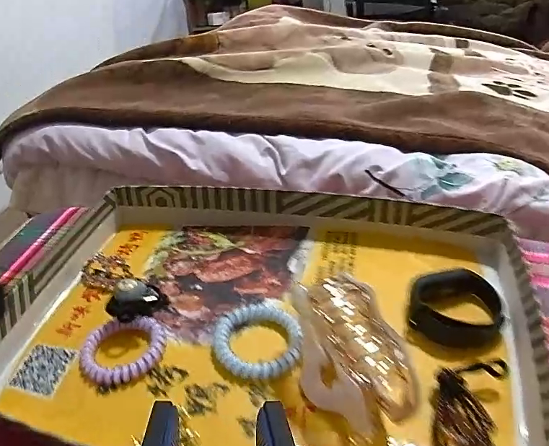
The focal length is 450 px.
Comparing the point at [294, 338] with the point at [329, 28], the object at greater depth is the point at [329, 28].
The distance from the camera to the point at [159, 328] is 10 inches.
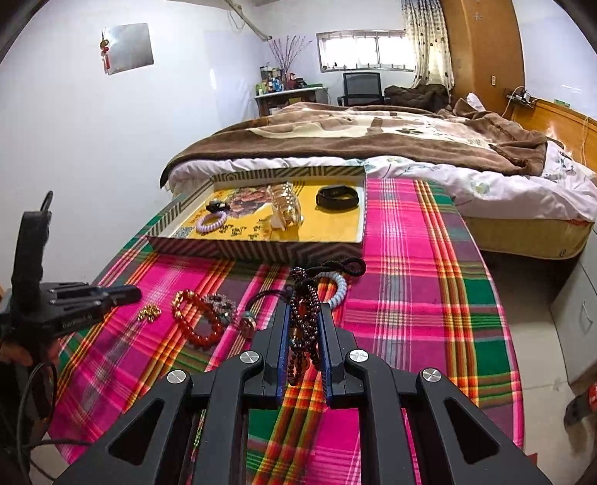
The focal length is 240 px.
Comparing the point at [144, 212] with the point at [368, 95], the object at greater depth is the point at [368, 95].
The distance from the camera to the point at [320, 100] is 92 inches.
